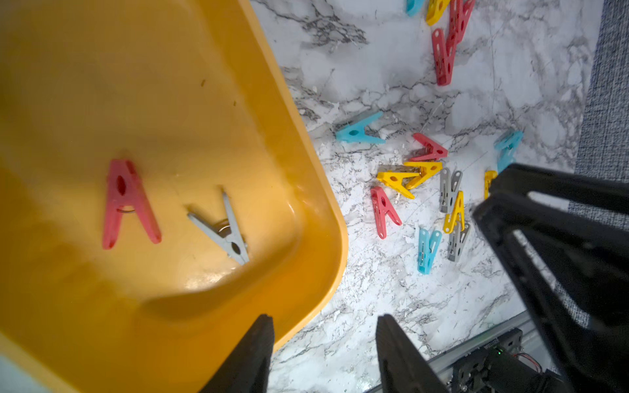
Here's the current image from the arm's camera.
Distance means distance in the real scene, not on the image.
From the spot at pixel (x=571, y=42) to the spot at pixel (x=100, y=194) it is 67 centimetres.
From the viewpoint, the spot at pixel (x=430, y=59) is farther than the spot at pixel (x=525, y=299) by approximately 16 centimetres.
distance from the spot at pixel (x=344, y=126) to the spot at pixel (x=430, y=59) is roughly 14 centimetres
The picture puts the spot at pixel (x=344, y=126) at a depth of 21 centimetres.
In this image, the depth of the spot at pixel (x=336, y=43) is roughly 20 centimetres.
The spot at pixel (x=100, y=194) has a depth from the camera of 14 centimetres.
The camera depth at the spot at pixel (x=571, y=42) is 38 centimetres.
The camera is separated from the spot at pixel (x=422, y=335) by 31 centimetres.
